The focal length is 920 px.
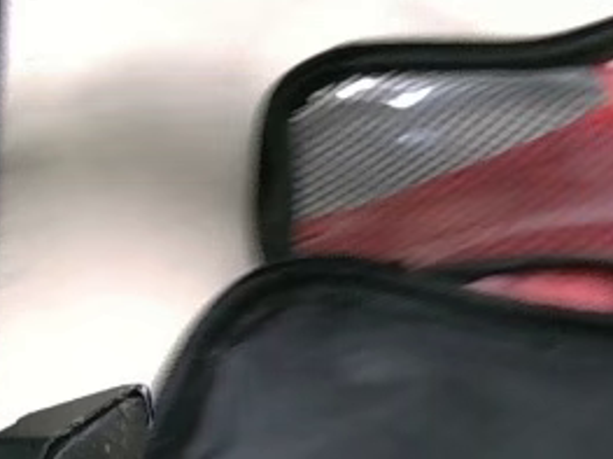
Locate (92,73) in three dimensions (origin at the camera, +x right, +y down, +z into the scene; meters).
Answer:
(-0.078, -0.056, 0.346)

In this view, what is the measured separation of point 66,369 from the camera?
0.791ft

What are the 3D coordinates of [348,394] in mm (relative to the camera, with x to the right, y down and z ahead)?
(10, 39, 214)

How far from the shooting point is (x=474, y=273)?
239 millimetres

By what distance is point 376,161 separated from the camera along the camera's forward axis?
0.285 meters

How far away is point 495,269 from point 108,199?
4.91 inches

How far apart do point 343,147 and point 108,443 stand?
211 mm

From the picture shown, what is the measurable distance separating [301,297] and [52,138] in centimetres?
12.7

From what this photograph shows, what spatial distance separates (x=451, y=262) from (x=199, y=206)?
0.082m

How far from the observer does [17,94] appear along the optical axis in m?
0.342

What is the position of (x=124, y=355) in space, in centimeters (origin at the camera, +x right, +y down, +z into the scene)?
(-4.8, 3.3, 24.2)

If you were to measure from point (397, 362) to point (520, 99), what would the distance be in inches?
4.63

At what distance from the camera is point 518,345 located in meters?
0.215

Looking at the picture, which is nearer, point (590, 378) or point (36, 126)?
point (590, 378)

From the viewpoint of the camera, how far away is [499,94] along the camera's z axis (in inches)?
11.79

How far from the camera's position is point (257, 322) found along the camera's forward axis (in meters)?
0.234

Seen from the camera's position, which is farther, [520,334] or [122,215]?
[122,215]

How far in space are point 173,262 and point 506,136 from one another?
0.355ft

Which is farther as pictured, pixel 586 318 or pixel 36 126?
pixel 36 126

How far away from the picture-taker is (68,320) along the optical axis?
25.5 centimetres

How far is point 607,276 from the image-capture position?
0.740 ft
